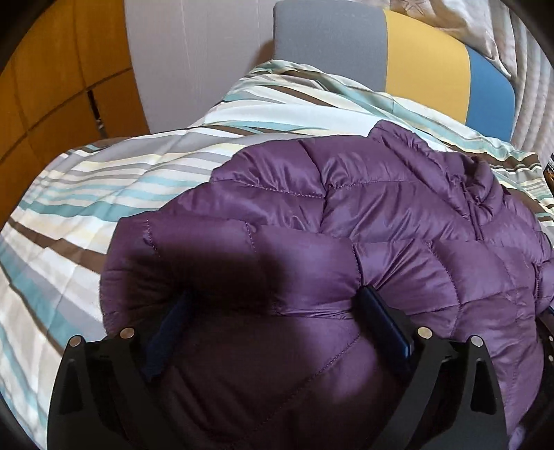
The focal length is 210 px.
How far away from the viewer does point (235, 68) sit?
0.828 m

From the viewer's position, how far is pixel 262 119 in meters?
0.284

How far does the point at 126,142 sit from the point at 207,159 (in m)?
0.188

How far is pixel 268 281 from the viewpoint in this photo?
3.66 inches

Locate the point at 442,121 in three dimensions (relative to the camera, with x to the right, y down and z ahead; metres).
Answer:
(0.571, -0.385, 0.504)

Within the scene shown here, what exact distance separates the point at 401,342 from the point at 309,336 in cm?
4.1

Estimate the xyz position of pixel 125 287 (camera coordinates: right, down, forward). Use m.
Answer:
(-0.078, 0.028, 0.087)

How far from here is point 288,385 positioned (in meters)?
0.073

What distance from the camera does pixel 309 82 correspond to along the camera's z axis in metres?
0.477

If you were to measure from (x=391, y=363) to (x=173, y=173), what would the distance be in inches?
8.26

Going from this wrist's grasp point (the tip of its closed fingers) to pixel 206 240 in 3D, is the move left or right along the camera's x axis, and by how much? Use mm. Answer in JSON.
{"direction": "left", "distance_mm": 32}

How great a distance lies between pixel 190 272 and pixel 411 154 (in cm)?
18.6

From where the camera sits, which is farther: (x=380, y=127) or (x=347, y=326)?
(x=380, y=127)

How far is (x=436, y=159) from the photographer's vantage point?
146 mm

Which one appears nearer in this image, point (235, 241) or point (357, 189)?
point (235, 241)

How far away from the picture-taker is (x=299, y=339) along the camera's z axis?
87mm

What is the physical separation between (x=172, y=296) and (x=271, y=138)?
0.609 feet

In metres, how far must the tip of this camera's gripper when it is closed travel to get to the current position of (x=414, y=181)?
0.127

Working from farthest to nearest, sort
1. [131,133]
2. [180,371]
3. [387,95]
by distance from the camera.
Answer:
1. [131,133]
2. [387,95]
3. [180,371]

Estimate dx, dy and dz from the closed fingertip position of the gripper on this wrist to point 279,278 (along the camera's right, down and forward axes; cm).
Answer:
(0.1, -1.4, -3.8)

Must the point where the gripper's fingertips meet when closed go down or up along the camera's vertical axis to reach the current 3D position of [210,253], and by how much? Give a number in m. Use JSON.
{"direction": "up", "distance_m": 0.025}

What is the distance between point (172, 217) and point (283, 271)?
0.061 m

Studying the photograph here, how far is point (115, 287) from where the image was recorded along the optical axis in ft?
0.284

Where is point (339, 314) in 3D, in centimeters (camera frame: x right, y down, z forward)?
(3.1, 4.1, 9.7)

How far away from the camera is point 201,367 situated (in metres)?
0.077

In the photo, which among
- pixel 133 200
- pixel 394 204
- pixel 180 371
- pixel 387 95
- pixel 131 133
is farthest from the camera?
pixel 131 133

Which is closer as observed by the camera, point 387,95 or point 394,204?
point 394,204
